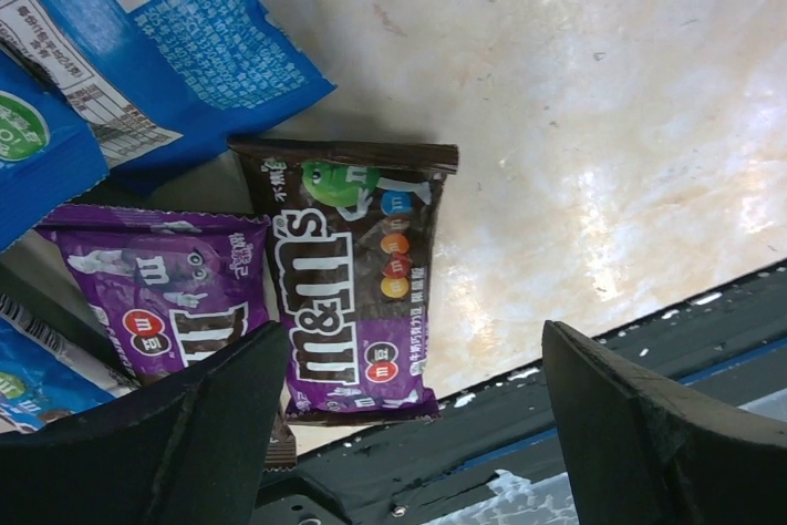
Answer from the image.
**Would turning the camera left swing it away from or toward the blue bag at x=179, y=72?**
toward

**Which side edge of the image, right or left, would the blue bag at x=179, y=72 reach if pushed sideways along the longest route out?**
right

